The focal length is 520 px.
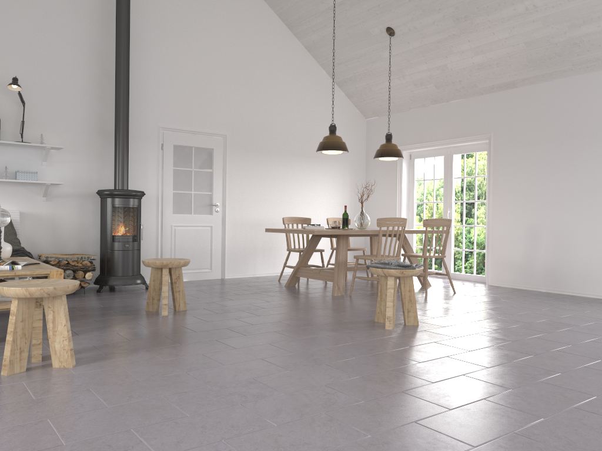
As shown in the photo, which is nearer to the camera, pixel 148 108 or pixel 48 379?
pixel 48 379

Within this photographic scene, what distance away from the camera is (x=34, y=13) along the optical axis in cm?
598

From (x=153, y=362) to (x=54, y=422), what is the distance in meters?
0.93

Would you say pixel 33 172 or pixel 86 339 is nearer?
pixel 86 339

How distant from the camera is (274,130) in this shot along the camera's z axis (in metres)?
7.97

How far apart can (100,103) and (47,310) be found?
414cm

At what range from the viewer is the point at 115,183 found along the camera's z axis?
6165 millimetres

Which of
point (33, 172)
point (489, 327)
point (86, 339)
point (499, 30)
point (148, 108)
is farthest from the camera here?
point (148, 108)

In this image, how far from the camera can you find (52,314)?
2956mm

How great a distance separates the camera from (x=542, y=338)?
3881 mm

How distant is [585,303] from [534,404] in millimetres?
3738

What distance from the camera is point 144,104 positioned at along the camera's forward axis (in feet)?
22.2

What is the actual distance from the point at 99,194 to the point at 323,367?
4.06 meters

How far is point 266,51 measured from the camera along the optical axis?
7861 mm

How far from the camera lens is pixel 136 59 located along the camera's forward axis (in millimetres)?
6687

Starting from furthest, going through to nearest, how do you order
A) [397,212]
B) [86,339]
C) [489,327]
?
[397,212] > [489,327] > [86,339]

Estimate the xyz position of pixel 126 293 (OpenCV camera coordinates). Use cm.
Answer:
(-198, 77, 591)

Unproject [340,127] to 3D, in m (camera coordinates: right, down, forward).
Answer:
(0.66, -1.64, 8.76)

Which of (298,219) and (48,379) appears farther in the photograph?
(298,219)

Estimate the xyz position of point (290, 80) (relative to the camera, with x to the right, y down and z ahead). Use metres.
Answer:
(-0.17, -2.27, 8.13)

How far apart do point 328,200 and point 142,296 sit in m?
3.85

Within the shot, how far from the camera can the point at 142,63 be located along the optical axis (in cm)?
674

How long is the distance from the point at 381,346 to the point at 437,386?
86 cm
